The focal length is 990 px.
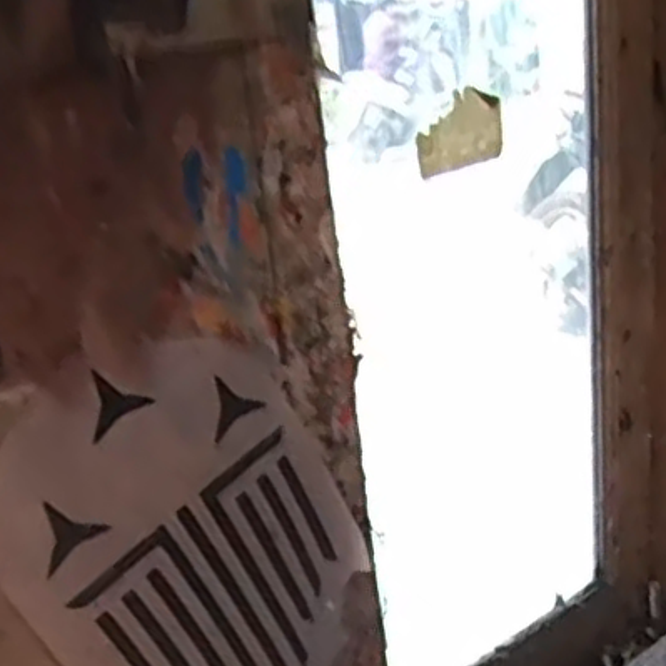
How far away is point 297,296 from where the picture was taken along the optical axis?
504mm

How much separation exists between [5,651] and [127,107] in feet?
0.766

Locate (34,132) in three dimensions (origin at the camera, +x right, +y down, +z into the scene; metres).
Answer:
(-0.114, -0.076, 0.413)

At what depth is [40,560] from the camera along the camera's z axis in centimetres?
42.9

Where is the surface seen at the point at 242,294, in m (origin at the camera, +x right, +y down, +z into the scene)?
(-0.041, -0.017, 0.482)

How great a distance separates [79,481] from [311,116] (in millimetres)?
204

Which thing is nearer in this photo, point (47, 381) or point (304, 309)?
point (47, 381)

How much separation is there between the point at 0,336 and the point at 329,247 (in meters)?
0.172

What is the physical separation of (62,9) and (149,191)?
0.190 m

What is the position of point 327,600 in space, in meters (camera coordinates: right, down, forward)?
(-0.003, 0.142, 0.520)

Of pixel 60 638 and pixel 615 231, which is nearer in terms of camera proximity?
pixel 60 638

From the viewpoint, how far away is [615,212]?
804mm

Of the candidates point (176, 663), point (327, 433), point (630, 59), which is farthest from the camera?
point (630, 59)

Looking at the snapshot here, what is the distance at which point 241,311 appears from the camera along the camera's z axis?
0.483 meters

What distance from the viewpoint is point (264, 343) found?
0.490m

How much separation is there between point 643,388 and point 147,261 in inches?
20.79

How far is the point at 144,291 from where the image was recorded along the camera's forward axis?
451mm

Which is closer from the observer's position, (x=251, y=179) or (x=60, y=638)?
(x=60, y=638)

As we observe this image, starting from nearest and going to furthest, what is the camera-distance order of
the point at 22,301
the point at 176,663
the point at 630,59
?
the point at 22,301, the point at 176,663, the point at 630,59

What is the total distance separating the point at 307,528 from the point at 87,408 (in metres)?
0.134

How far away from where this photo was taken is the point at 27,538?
1.399 ft

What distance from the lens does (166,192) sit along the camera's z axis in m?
0.453

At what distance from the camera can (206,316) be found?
471mm
